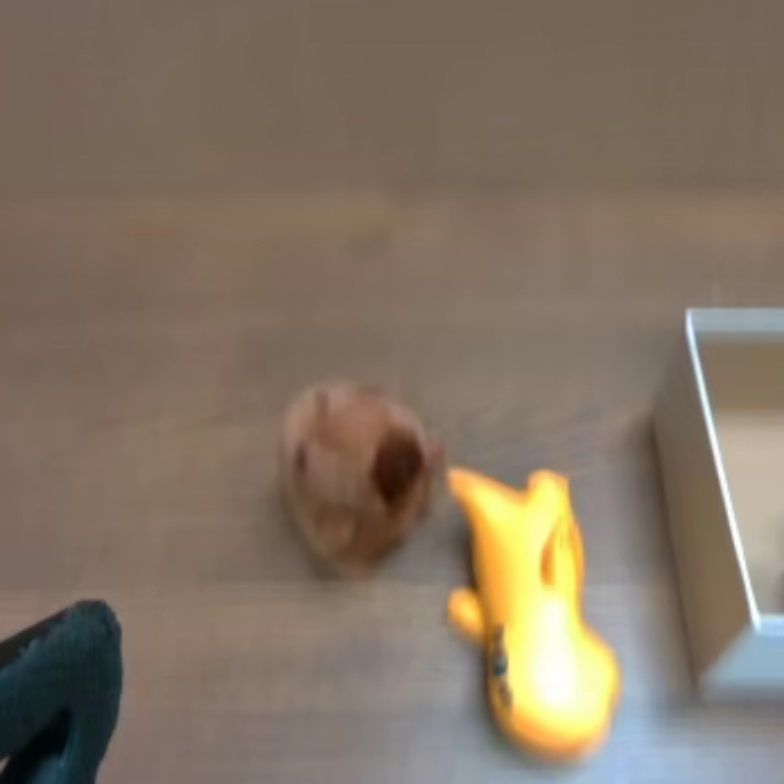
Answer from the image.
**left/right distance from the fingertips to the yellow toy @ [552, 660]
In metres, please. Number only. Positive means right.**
+0.032

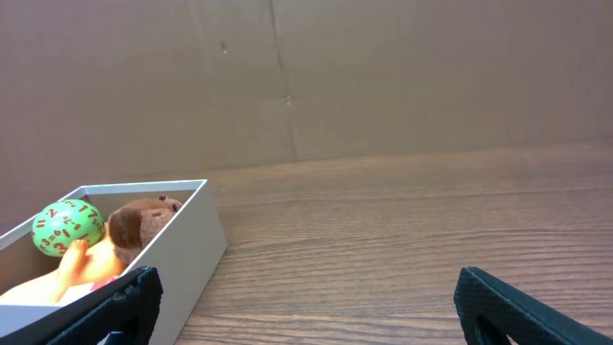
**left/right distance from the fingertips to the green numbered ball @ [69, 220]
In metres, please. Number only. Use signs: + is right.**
-0.259

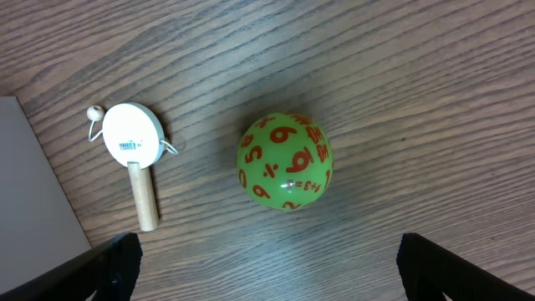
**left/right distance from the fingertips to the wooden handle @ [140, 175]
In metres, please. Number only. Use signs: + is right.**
-0.097

